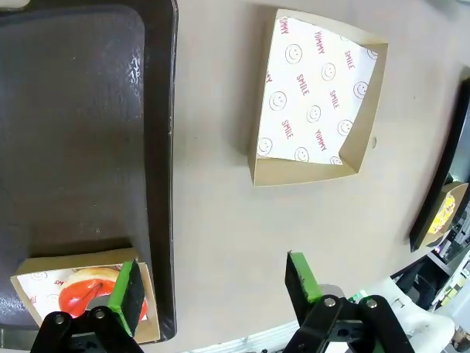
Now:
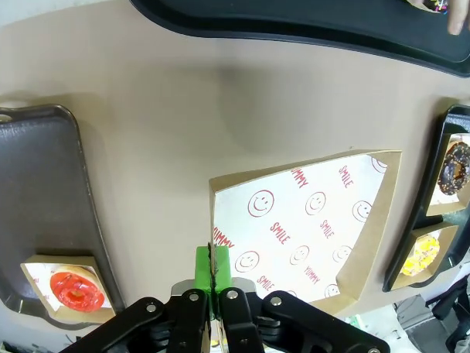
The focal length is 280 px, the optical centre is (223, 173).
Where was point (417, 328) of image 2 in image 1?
hidden
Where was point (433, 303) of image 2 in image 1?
[396, 276]
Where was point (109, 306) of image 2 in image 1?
[150, 318]
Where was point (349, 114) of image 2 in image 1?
[419, 66]
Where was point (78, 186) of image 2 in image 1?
[130, 127]
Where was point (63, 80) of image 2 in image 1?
out of view
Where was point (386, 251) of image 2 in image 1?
[416, 210]
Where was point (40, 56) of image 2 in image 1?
out of view
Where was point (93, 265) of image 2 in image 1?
[139, 260]
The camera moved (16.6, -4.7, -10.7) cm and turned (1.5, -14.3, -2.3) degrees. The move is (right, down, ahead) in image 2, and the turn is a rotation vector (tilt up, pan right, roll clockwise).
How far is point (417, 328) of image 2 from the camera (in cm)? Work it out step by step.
In image 1: hidden, so can't triangulate
Estimated depth: about 281.8 cm
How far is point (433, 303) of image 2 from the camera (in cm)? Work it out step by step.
In image 1: (396, 276)
Lens distortion: too large to triangulate
Estimated depth: about 151.1 cm
